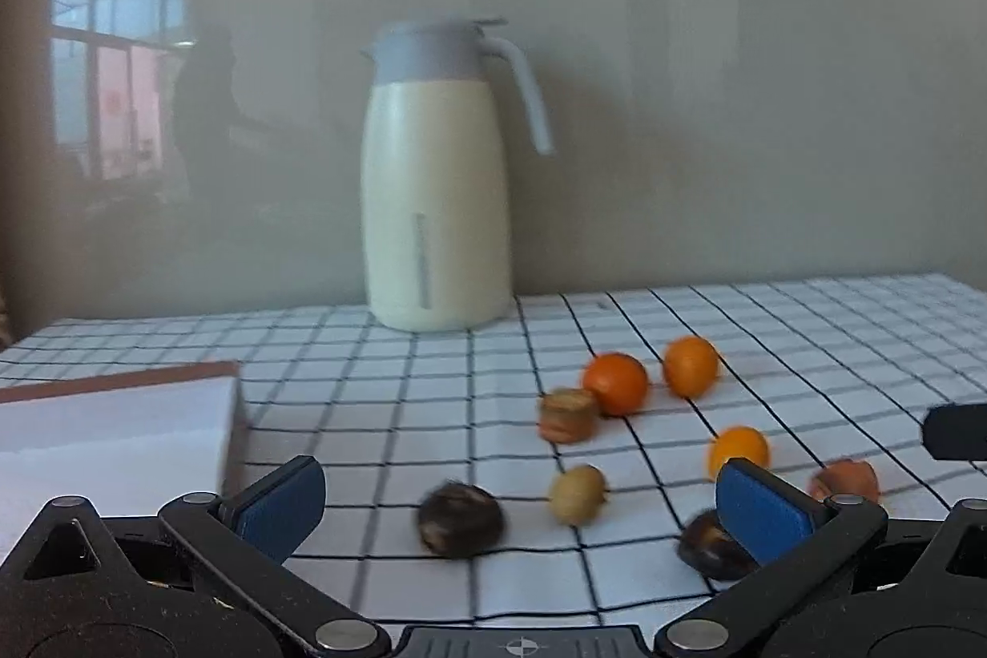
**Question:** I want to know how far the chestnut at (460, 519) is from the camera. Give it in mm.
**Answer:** ~240 mm

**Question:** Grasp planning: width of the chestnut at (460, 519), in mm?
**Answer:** ~38 mm

